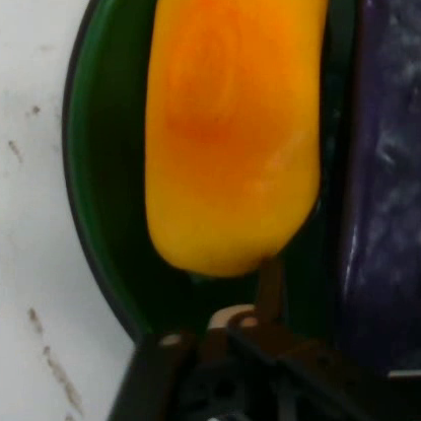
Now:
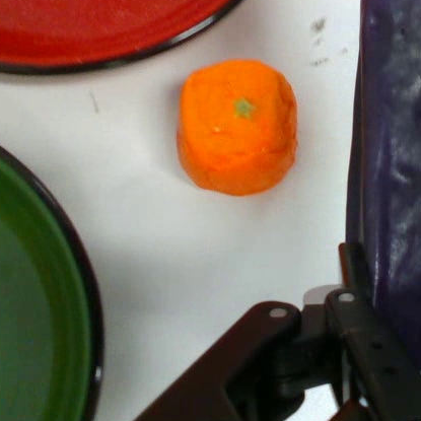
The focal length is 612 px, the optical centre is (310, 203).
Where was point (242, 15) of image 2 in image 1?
out of view
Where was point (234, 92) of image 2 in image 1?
out of view
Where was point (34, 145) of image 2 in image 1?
out of view
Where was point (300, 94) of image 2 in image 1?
out of view
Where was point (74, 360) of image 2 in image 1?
out of view
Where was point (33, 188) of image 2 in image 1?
out of view
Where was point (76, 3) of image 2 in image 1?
out of view
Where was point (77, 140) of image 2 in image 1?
out of view
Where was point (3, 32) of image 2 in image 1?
out of view
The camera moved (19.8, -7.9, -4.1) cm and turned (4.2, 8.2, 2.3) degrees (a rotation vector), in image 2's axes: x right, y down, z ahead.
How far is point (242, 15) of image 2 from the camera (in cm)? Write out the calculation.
Match in image 1: out of view, so can't triangulate
Estimated depth ≈ 31.9 cm
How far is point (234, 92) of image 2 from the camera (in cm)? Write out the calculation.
Match in image 1: out of view, so can't triangulate
Estimated depth ≈ 26.3 cm
